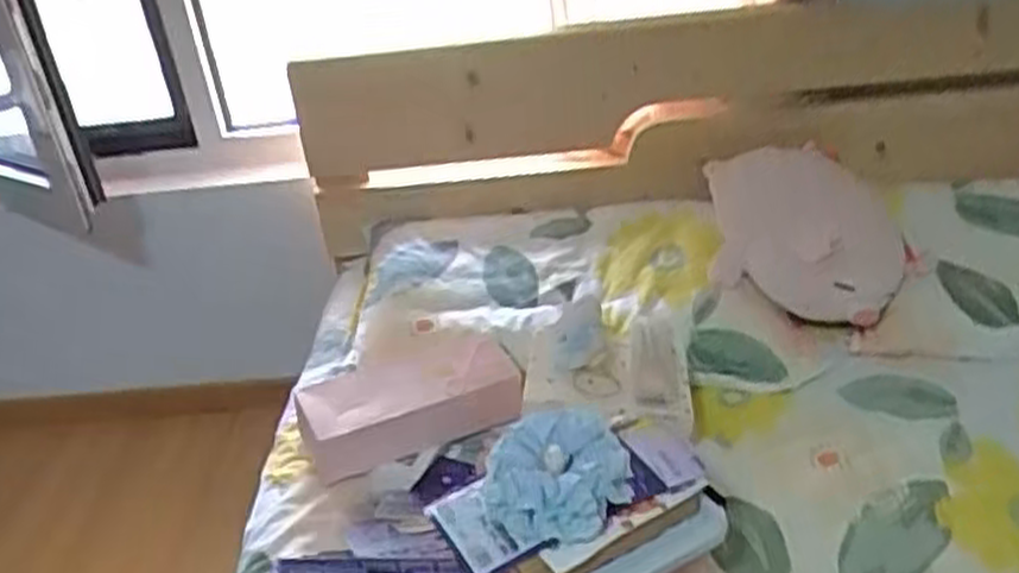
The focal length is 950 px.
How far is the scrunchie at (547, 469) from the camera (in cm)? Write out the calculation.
Endpoints: (480, 490), (633, 490)
Physical size ~ 14.4 cm
Size in pixels = 633 - 480 = 153 px
Depth = focal length * physical size / size in pixels = 950 * 14.4 / 153 = 89.4 cm
